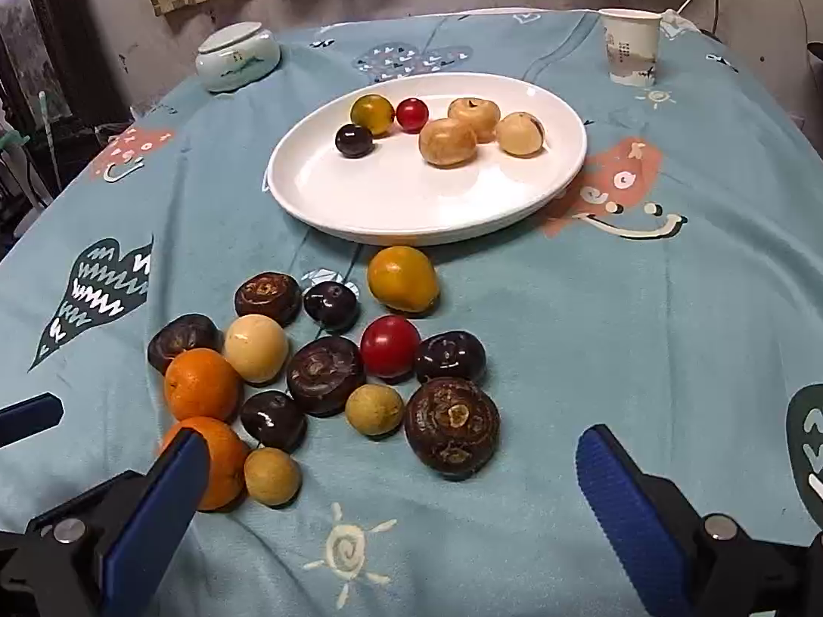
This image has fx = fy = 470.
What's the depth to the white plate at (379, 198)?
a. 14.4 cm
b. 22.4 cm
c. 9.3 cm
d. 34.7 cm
d. 34.7 cm
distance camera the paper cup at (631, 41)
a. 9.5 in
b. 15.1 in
b. 15.1 in
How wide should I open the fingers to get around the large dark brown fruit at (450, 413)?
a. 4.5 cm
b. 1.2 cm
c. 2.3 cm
a. 4.5 cm
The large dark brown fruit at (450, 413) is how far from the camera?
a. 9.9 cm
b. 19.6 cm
b. 19.6 cm
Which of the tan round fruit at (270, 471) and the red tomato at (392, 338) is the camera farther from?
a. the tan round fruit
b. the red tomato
b. the red tomato
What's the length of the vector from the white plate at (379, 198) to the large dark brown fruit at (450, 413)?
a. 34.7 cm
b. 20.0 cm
b. 20.0 cm
